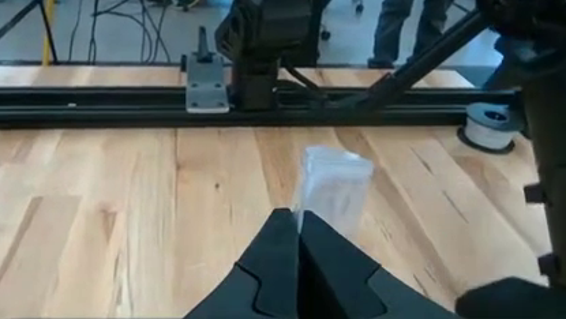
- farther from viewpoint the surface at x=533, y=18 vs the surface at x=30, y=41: the surface at x=30, y=41
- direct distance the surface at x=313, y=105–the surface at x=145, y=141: 208 mm
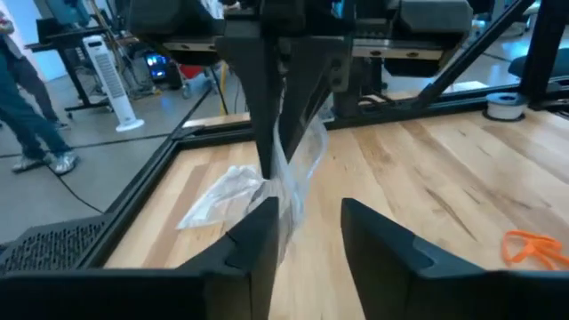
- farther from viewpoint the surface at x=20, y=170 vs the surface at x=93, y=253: the surface at x=20, y=170
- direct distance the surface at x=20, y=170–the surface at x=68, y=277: 3490 mm
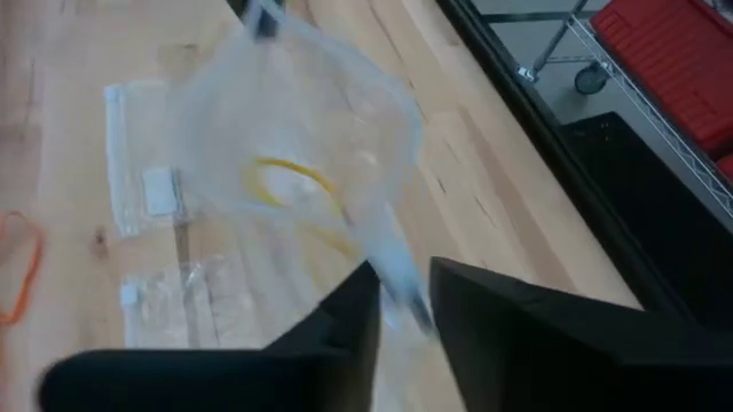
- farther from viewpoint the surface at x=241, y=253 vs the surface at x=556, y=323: the surface at x=241, y=253
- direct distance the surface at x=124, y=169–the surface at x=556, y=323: 337 mm
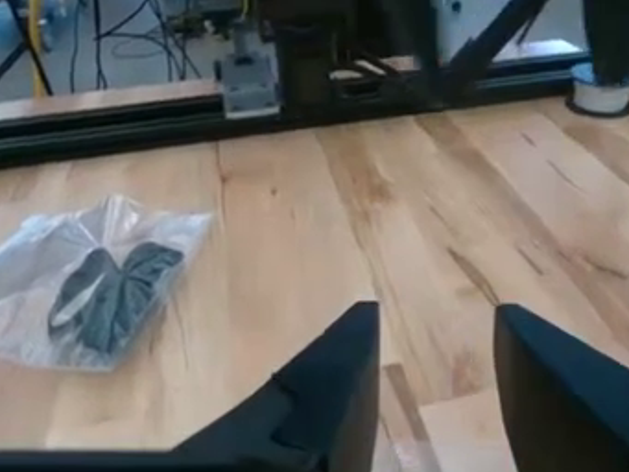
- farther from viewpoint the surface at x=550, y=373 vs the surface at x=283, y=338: the surface at x=283, y=338
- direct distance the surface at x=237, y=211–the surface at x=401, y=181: 131 mm
